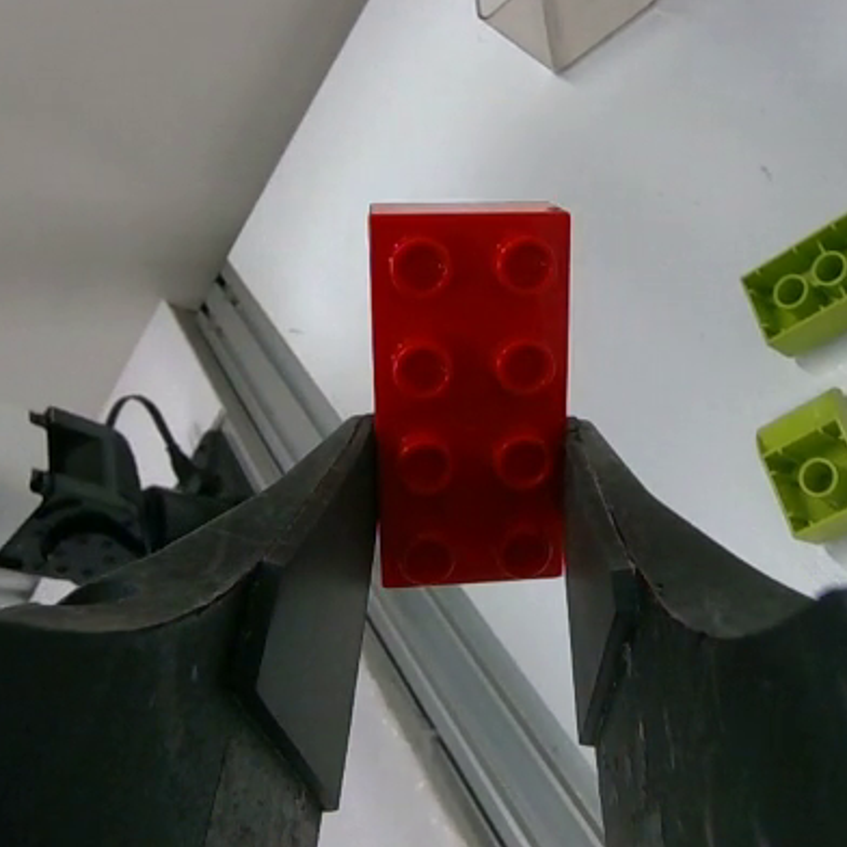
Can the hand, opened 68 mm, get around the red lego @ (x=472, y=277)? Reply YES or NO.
YES.
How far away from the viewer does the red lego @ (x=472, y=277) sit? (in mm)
Approx. 128 mm.
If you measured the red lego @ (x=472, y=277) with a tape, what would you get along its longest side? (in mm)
Approx. 61 mm.
